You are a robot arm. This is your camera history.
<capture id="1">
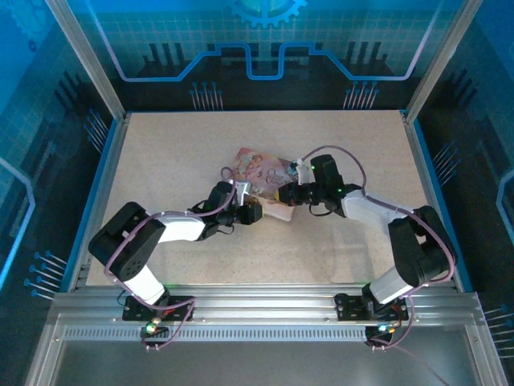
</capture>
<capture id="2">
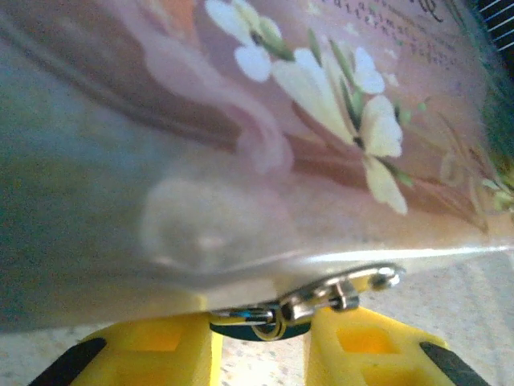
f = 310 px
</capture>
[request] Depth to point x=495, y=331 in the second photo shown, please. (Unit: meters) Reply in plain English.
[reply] Roughly 0.277m from the viewpoint.
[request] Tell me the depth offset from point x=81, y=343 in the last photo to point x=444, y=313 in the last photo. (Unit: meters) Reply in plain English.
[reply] Close to 0.174m.
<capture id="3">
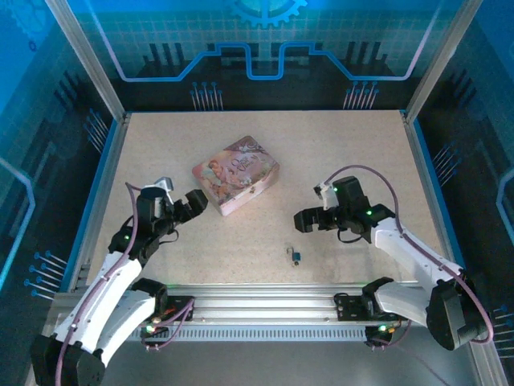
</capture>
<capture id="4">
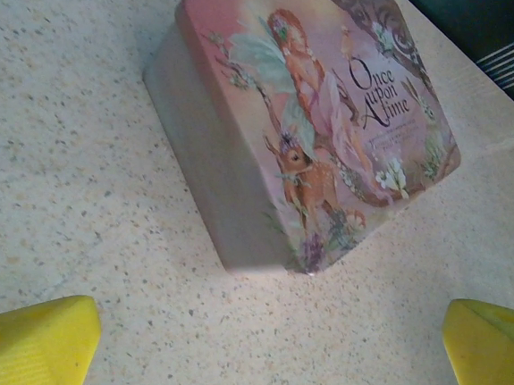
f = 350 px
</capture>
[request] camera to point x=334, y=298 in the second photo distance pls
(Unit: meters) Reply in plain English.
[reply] Maybe 0.061m.
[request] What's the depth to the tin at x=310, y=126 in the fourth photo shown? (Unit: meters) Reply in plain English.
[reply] Estimated at 0.221m.
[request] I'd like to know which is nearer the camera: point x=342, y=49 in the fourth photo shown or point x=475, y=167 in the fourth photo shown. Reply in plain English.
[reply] Pretty sure it's point x=342, y=49 in the fourth photo shown.
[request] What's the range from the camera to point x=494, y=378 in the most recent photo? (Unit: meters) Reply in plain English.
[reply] Maybe 0.073m.
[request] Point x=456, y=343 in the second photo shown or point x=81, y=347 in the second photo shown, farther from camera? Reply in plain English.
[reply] It would be point x=456, y=343 in the second photo shown.
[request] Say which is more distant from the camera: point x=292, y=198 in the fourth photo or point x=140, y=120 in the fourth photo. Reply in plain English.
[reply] That's point x=140, y=120 in the fourth photo.
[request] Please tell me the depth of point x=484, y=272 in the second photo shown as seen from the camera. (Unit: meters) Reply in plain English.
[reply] Around 0.293m.
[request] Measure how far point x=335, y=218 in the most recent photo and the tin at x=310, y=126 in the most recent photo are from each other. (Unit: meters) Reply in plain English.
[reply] It's about 0.060m.
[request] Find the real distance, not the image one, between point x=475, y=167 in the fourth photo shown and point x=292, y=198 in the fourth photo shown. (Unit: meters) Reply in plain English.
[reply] Just about 0.478m.
